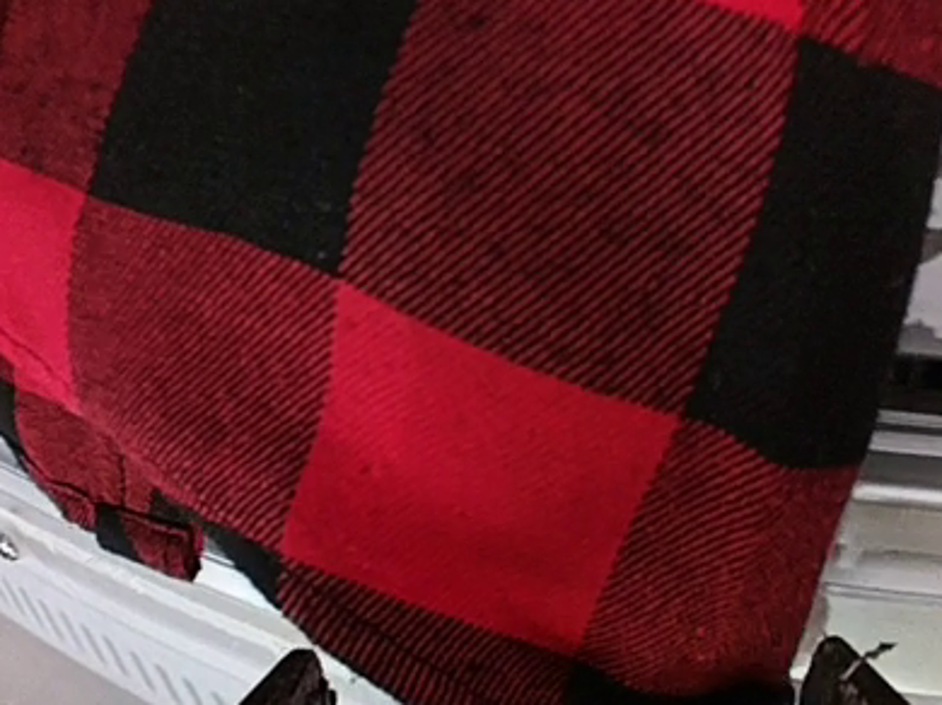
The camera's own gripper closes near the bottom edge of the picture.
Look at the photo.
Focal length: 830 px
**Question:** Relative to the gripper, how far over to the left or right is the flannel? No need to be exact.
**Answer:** left by 19 mm

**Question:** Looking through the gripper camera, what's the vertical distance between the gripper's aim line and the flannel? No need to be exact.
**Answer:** up by 67 mm

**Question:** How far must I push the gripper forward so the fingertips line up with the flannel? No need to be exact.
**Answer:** 16 mm

